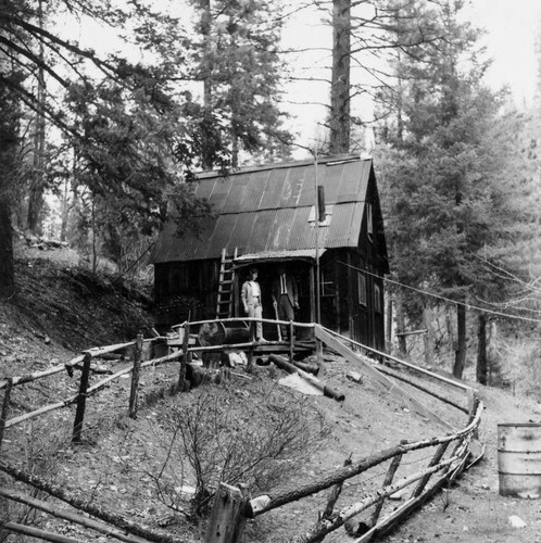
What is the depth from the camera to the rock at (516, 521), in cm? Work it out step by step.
Opposite edges: (507, 522), (525, 522)
Physical size across the line of sight: about 19.3 cm
Size in the image = 525 - 507 = 18 px
Focal length: about 740 px
Depth = focal length * physical size / size in the image = 740 * 19.3 / 18 = 793.4 cm
